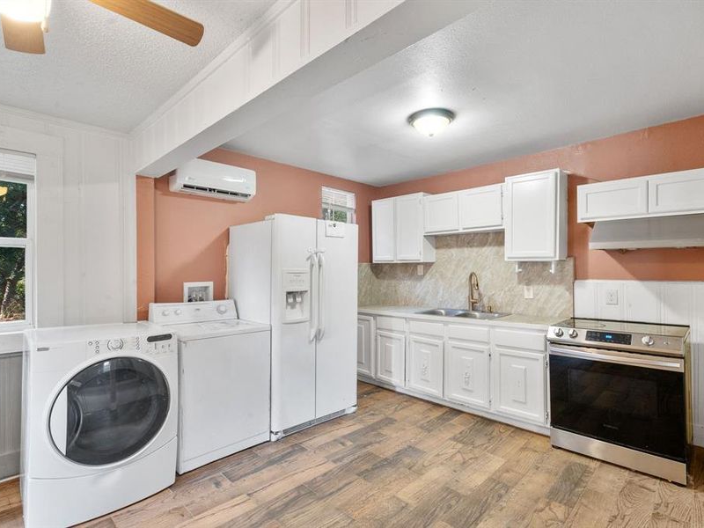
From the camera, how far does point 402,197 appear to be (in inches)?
170

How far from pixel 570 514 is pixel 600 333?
3.83 feet

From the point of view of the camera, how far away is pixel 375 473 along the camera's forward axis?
246 cm

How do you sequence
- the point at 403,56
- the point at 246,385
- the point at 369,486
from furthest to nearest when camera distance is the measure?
the point at 246,385 > the point at 369,486 > the point at 403,56

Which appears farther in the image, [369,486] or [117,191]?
[117,191]

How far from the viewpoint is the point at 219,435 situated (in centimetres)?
262

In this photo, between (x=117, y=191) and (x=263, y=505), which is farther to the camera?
(x=117, y=191)

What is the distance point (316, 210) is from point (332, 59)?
2.97 meters

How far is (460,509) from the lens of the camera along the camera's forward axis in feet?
6.90

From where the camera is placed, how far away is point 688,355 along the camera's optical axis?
2.59 m

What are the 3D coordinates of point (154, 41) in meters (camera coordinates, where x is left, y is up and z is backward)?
(0.92, 1.04, -1.75)

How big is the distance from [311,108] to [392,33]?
150 cm

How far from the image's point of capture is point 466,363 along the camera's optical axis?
3381mm

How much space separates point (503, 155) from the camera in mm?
3627

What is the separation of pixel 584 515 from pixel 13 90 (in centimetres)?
407

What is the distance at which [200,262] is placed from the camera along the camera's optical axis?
3280mm

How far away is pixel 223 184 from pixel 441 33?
2.13 meters

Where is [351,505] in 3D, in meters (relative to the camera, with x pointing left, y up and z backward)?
(0.00, -1.38, -2.14)

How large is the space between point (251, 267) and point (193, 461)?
1460 mm

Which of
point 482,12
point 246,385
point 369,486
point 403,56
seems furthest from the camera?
point 246,385

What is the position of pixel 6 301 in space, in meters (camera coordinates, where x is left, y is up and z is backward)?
(2.40, -0.26, -2.61)

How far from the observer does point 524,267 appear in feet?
12.0
